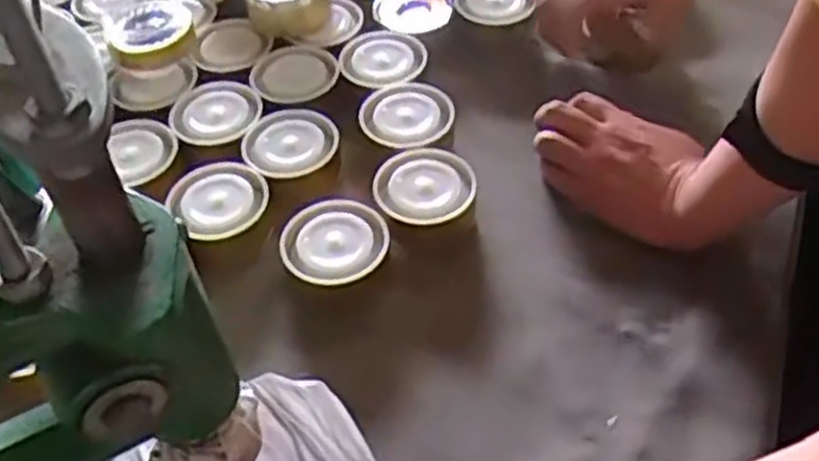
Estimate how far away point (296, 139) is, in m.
0.579
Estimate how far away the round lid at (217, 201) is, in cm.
54.7
